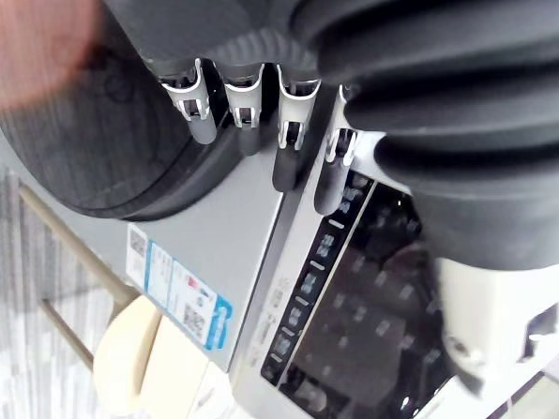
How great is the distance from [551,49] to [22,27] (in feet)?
1.083

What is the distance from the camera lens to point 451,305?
0.246 ft

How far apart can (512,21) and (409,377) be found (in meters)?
0.112

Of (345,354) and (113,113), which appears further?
(113,113)

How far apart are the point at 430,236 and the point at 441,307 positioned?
0.031 meters

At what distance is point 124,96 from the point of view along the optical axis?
0.579 ft

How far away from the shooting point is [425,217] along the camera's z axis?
0.064 m

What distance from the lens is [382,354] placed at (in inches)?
4.20

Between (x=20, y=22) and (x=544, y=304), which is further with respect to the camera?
(x=20, y=22)

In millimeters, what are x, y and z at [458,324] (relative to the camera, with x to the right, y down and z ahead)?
(49, 32, 76)

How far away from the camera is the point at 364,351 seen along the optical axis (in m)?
0.110

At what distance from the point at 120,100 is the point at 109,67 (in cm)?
2.2

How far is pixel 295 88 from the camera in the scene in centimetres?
9.9

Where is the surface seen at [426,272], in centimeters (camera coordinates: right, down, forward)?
(4.9, 2.1, 9.4)

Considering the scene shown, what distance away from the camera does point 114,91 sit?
0.593 ft

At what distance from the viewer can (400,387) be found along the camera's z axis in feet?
0.345

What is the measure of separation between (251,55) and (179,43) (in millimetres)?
17

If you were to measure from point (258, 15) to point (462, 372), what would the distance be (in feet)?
0.341

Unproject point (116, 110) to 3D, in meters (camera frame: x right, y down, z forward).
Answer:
(-0.103, -0.063, 0.183)

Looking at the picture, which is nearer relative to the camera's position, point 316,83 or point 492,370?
point 492,370

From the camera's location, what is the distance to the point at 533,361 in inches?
2.90

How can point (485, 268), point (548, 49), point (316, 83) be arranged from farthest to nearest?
point (316, 83) > point (485, 268) > point (548, 49)

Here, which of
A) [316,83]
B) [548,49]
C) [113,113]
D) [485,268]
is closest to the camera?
[548,49]
